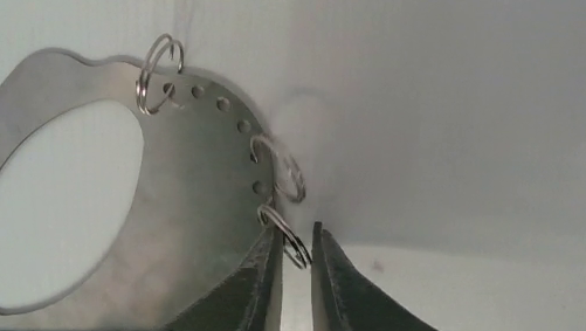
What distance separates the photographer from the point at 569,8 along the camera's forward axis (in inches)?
4.75

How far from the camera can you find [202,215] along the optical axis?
0.166 m

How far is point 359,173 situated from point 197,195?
2.14 inches

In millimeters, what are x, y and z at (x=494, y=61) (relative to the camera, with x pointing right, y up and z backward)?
(51, 26, -128)

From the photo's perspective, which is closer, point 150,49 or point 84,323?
point 150,49

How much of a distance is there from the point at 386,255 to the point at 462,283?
0.91 inches

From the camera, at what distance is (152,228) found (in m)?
0.173

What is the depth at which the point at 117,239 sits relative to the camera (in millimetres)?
179

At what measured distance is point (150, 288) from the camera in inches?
7.07

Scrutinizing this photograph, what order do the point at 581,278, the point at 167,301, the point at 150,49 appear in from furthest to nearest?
the point at 167,301 → the point at 150,49 → the point at 581,278

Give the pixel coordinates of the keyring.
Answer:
[193, 193]

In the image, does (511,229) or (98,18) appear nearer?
(511,229)

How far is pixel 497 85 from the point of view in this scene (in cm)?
12.9

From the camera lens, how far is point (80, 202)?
0.180 m

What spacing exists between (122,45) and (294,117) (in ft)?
0.197

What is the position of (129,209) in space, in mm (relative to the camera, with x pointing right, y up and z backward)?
(-56, -15, -174)

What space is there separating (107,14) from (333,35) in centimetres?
7.3

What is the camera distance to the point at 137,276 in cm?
18.0
